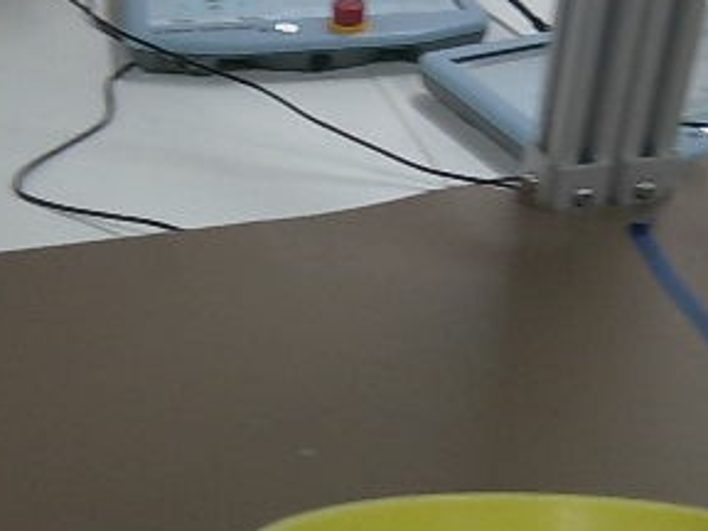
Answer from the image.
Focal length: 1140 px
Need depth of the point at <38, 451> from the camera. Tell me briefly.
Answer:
Roughly 38.3 cm from the viewpoint.
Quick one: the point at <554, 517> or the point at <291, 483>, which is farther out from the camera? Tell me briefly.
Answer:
the point at <291, 483>
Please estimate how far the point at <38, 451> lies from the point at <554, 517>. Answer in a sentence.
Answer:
They're about 26.7 cm apart.
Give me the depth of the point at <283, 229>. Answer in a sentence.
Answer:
That's 50.6 cm.
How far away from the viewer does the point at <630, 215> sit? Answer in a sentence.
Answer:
I'd say 52.0 cm.
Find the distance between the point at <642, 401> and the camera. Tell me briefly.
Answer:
41.0 cm.
